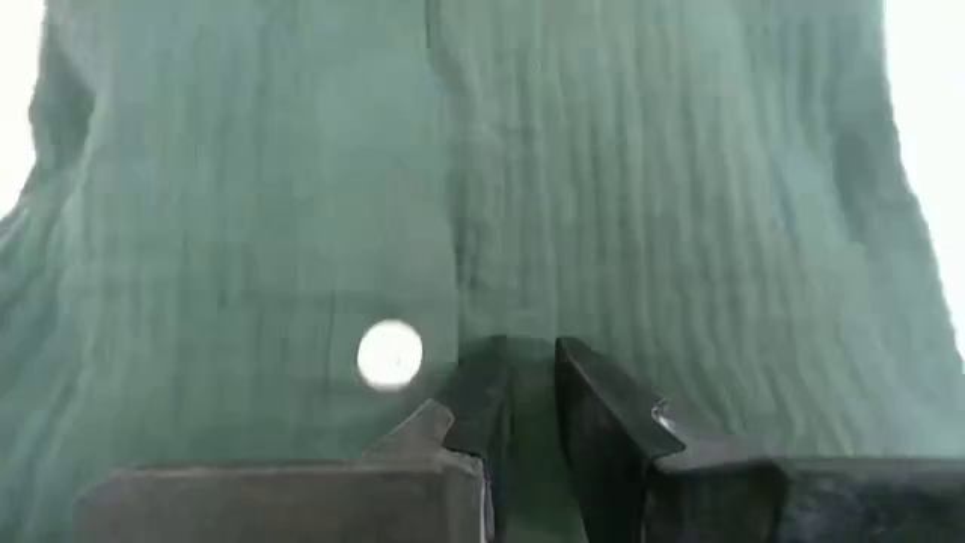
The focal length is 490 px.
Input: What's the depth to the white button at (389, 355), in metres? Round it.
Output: 0.11 m.
